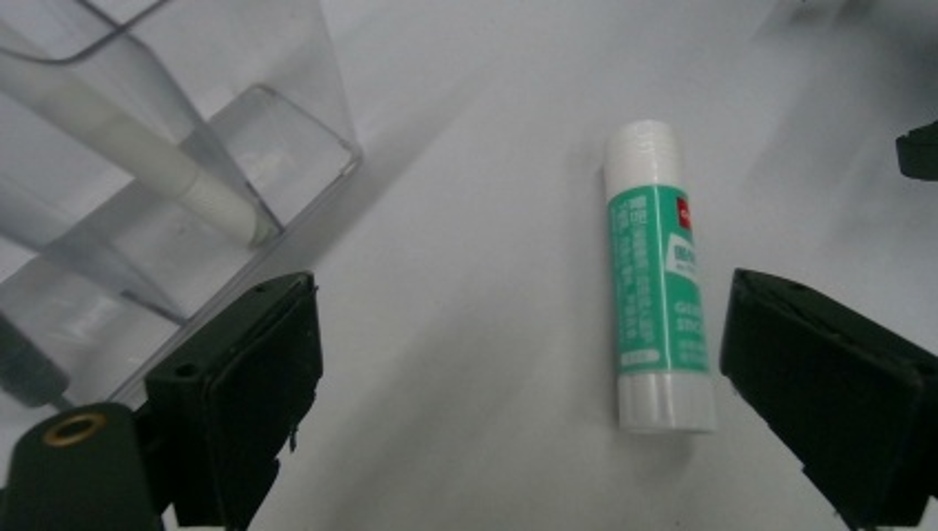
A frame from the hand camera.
**Question:** teleop here, will the glue stick fit between the pads at 5 centimetres open?
A. No
B. Yes
**Answer:** B

